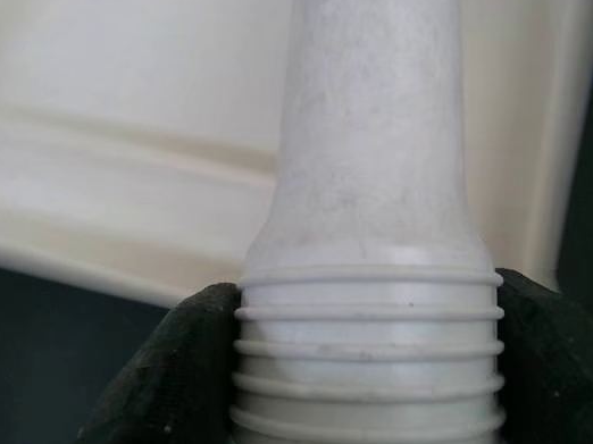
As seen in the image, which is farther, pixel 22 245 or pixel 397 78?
pixel 22 245

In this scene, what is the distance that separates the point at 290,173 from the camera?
0.285 feet

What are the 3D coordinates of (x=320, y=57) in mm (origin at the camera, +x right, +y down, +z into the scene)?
(5, -31, 88)

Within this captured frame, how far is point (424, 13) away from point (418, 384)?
0.221 feet

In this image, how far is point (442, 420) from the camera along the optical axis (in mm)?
66

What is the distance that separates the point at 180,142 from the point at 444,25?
0.410ft

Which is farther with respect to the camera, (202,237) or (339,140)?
(202,237)

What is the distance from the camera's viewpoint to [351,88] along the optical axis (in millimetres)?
84

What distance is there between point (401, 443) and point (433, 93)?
0.060 m

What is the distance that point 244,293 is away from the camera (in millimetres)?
85

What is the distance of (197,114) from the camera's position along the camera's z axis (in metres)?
0.188

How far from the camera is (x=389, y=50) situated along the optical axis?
8.5 cm

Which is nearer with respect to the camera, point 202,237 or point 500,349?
point 500,349

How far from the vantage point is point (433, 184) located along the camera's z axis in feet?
0.257

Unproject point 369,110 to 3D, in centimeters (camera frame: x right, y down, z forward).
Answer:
(1.3, -2.0, 8.2)

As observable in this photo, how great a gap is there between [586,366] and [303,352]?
40 millimetres

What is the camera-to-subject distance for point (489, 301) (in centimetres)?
7.5

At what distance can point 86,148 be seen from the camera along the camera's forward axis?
0.657ft

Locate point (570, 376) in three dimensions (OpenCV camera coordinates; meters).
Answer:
(0.038, 0.022, 0.061)

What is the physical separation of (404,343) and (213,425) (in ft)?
0.114
